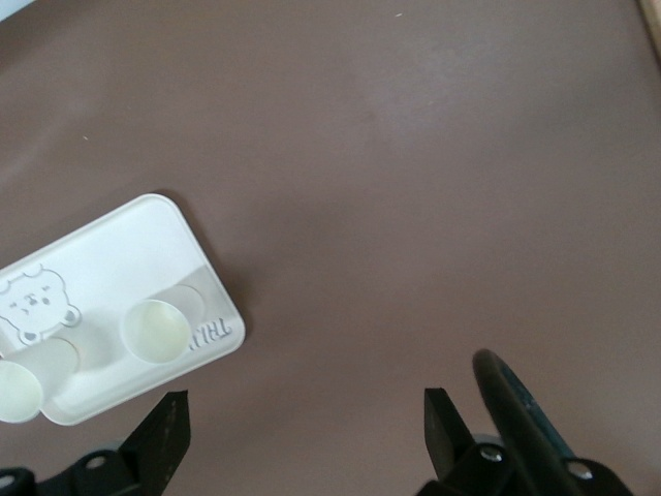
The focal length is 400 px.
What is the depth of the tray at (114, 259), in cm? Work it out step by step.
Real size ≈ 22.3 cm
Edges: (67, 236), (149, 389)
Size in pixels = √((149 − 67)² + (389 − 236)²) = 174 px
Distance = focal length × real size ÷ size in pixels = 400 × 22.3 ÷ 174 = 51.3 cm
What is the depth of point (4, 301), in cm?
50.6
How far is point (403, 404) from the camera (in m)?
0.534
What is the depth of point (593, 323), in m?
0.505
